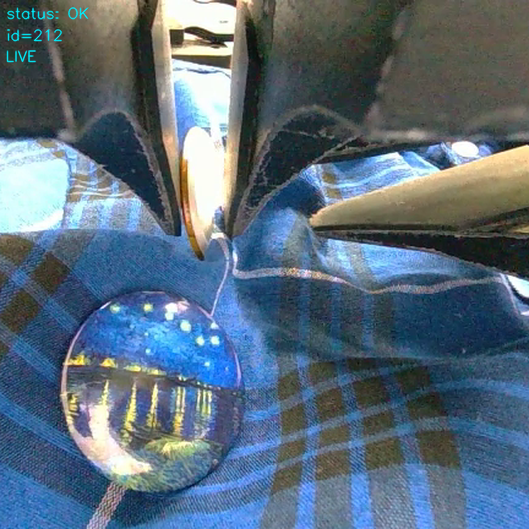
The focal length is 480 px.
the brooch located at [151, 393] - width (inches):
1.6
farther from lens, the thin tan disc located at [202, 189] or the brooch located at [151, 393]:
thin tan disc
